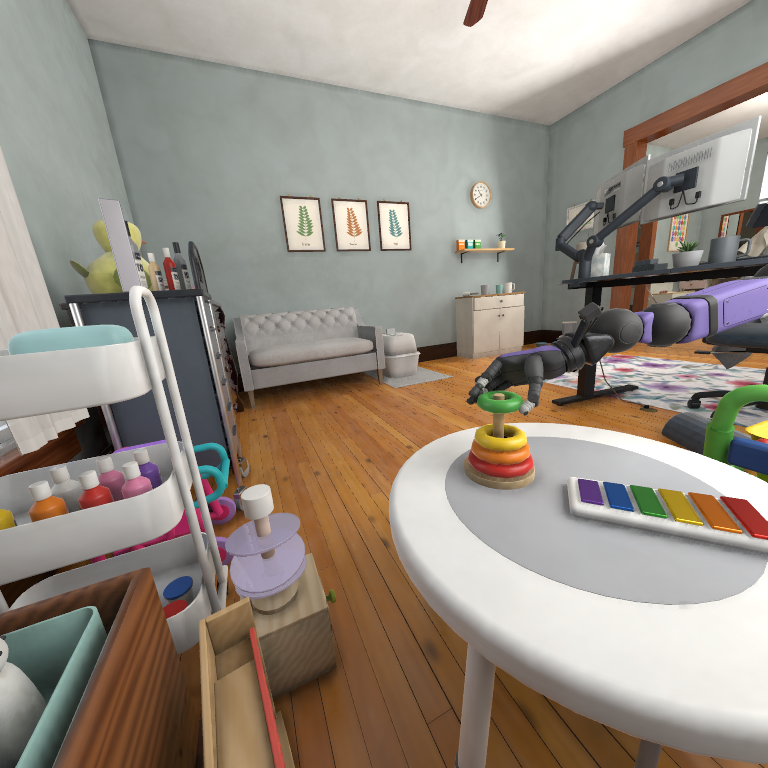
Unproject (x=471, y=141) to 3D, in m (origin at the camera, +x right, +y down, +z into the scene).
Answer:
(1.058, -2.932, 3.808)

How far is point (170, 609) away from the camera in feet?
2.243

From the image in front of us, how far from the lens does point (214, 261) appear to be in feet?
9.837

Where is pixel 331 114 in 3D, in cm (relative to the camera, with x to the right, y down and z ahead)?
(-52.5, -269.7, 315.2)

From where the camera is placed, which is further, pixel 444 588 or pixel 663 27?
pixel 663 27

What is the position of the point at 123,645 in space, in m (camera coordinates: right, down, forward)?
(-0.311, 0.312, 0.376)

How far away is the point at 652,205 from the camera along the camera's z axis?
1511 mm

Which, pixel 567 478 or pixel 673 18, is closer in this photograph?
pixel 567 478

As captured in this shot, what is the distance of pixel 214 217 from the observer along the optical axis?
293.1 cm

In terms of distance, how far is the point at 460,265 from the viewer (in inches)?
160.67

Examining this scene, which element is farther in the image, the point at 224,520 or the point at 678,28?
the point at 678,28

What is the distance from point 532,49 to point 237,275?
3.428 metres

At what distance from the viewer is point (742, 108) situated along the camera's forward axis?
4.180 metres

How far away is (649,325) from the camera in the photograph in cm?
51.7

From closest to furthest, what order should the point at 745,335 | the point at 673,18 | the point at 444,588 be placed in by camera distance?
the point at 444,588
the point at 745,335
the point at 673,18

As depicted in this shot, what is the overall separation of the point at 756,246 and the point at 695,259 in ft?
2.760

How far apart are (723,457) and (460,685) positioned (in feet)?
2.474

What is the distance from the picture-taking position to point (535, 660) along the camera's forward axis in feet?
0.909

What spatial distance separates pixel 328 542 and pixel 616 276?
70.28 inches

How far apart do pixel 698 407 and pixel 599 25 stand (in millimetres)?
3265

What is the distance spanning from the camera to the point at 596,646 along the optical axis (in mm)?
280

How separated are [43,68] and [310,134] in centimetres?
199.3

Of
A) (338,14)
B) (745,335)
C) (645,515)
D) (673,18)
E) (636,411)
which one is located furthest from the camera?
(673,18)
